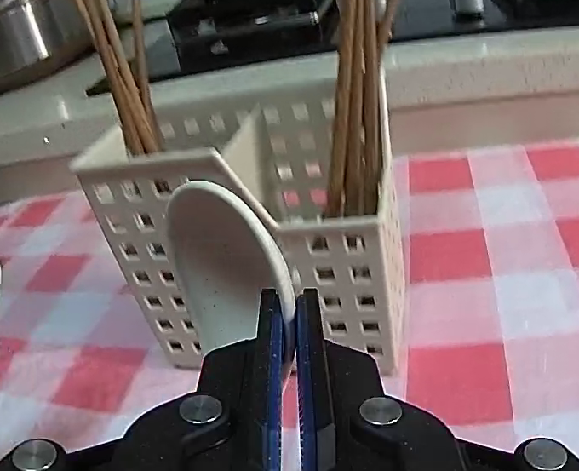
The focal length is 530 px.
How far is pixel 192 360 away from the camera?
0.313m

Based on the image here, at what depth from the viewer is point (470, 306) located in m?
0.314

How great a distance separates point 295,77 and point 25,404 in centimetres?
35.4

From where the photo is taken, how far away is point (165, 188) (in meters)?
0.243

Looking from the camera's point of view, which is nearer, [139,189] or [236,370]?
[236,370]

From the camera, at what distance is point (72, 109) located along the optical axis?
56.3 cm

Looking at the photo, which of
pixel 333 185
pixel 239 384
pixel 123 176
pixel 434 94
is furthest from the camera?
pixel 434 94

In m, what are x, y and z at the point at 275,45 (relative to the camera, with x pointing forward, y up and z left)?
(0.571, 0.215, 0.016)

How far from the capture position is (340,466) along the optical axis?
75mm

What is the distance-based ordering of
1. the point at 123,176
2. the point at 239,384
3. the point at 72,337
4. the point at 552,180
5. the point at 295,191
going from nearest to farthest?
the point at 239,384
the point at 123,176
the point at 295,191
the point at 72,337
the point at 552,180

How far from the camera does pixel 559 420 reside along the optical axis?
0.752ft

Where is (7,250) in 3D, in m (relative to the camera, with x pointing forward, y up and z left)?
(0.514, -0.023, 0.306)

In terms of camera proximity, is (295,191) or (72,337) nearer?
(295,191)

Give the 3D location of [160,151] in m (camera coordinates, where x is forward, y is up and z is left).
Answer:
(0.292, 0.048, 0.074)

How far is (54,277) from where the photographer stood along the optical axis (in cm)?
44.8

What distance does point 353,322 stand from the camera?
26.2cm

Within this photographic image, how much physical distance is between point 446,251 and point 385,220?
15.5 cm

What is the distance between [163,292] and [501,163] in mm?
321

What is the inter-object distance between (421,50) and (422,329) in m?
0.276

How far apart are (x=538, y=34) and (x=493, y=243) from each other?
0.771ft

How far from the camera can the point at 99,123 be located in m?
0.518

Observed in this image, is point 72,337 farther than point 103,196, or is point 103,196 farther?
point 72,337

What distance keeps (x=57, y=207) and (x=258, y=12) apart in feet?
1.187
